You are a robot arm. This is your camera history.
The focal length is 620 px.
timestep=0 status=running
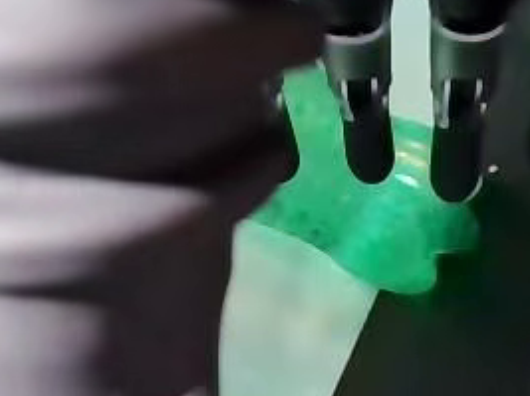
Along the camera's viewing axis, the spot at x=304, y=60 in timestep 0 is 62 mm out.
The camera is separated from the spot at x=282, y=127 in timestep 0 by 65 mm.
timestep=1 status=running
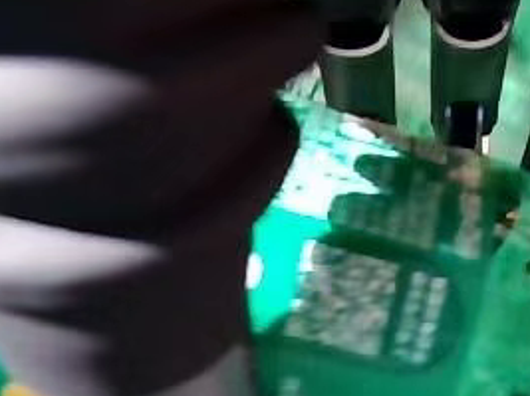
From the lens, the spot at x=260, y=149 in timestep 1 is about 63 mm away.
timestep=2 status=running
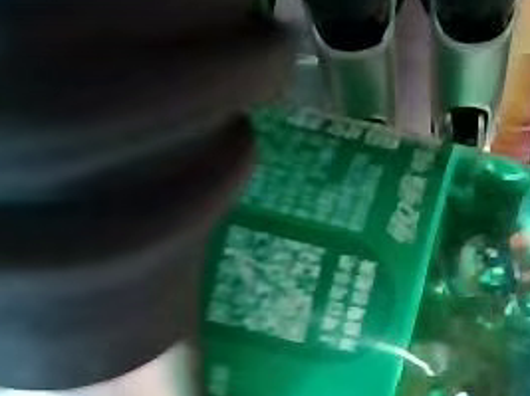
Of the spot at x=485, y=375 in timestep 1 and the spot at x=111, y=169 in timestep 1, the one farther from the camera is the spot at x=485, y=375 in timestep 1.
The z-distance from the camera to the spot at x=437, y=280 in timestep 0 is 237 mm.
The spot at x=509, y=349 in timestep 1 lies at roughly 97 mm from the camera.
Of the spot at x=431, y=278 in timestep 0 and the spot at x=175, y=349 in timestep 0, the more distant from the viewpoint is the spot at x=431, y=278 in timestep 0.
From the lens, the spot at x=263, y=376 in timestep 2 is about 103 mm away.
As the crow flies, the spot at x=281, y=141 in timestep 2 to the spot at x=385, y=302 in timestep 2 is 33 mm.
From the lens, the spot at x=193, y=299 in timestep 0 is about 64 mm away.
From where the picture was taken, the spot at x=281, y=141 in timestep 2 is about 113 mm away.
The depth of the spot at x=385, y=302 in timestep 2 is 102 mm.
